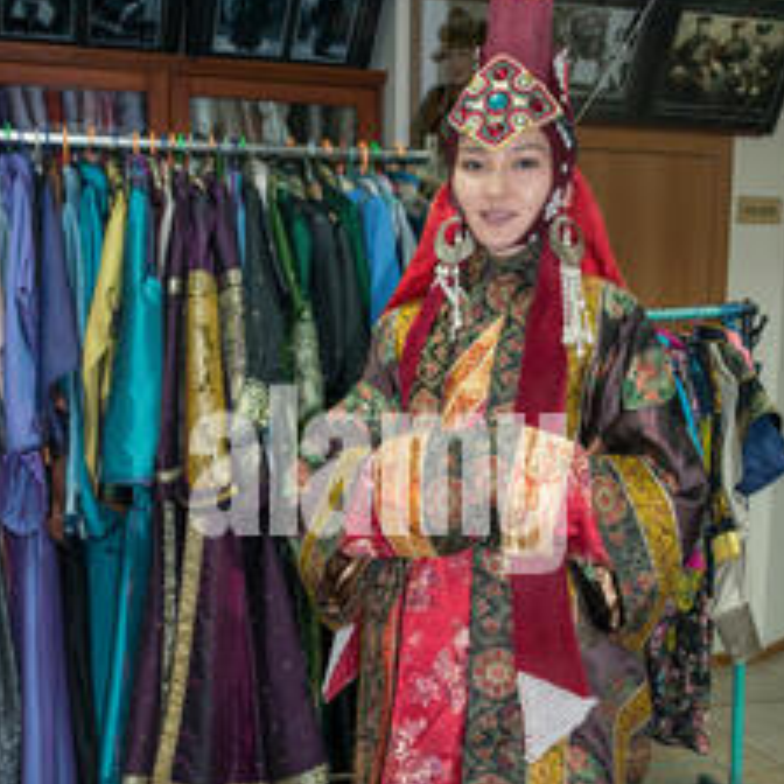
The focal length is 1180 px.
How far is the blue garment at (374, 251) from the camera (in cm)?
242.6
